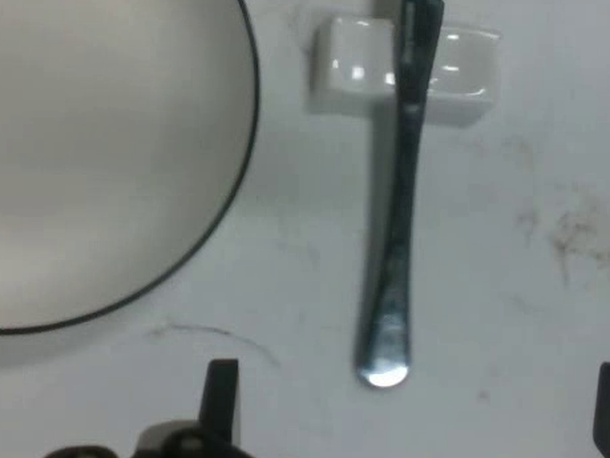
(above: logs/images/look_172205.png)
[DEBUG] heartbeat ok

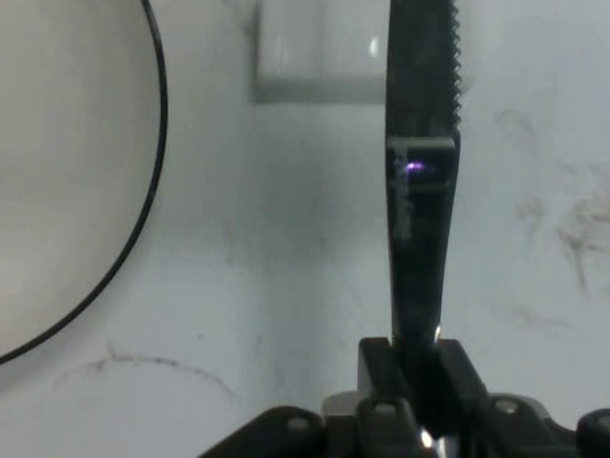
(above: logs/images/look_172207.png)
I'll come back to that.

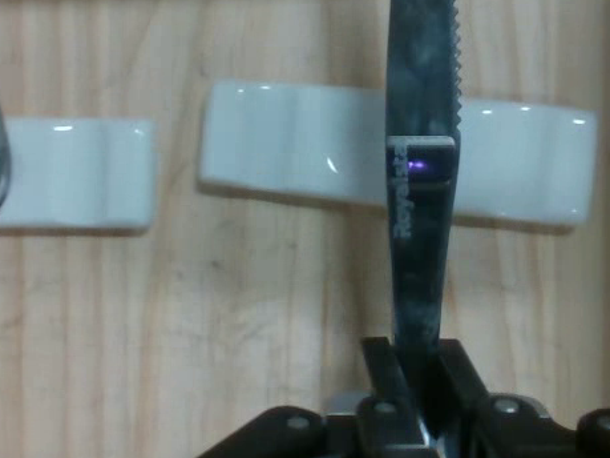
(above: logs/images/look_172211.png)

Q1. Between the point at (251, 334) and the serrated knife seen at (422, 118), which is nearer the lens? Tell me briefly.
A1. The serrated knife seen at (422, 118) is nearer.

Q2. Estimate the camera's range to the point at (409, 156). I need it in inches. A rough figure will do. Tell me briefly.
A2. 7 inches or so.

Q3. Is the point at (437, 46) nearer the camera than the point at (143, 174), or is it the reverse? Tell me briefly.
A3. It's the point at (437, 46).

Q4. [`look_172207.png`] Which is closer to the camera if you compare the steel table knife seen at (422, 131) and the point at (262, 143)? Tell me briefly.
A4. Closer: the steel table knife seen at (422, 131)

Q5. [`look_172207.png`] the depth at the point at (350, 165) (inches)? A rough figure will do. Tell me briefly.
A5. Estimated at 11 inches.

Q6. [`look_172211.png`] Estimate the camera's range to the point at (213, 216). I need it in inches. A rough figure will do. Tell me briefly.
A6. Looks like 10 inches.

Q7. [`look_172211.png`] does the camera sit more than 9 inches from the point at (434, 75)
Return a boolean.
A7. False

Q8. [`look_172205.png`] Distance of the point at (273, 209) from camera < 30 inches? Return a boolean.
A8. True

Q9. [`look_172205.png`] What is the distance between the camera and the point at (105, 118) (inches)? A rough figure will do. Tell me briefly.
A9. Roughly 13 inches from the viewpoint.

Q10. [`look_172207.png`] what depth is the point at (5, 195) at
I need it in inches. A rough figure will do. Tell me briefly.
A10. The depth is 11 inches.

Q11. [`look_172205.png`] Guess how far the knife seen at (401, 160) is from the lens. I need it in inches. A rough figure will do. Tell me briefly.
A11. About 13 inches.

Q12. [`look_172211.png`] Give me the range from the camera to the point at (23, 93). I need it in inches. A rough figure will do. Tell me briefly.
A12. Depth: 10 inches.

